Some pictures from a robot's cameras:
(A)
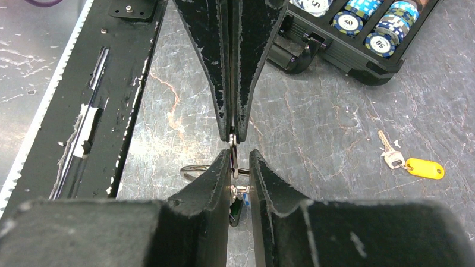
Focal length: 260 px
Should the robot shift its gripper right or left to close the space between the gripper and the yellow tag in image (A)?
right
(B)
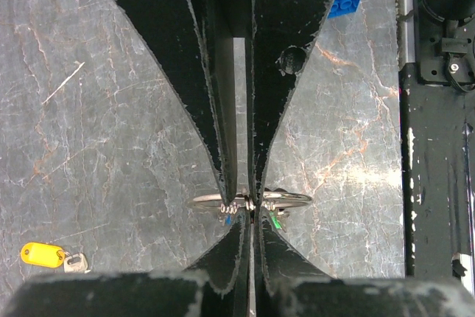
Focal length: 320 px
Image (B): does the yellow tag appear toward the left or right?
left
